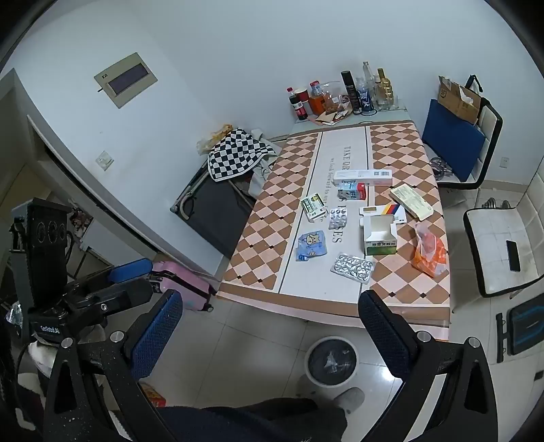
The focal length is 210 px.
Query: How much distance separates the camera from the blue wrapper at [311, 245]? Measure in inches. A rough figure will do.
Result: 24 in.
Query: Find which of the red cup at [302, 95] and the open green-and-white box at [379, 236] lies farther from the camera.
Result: The red cup.
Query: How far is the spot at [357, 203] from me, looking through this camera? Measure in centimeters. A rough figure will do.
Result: 66 cm.
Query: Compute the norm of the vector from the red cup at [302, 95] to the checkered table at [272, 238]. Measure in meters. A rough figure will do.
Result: 0.92 m.
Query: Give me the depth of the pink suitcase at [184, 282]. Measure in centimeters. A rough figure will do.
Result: 131 cm.
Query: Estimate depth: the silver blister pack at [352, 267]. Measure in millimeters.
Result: 514 mm.
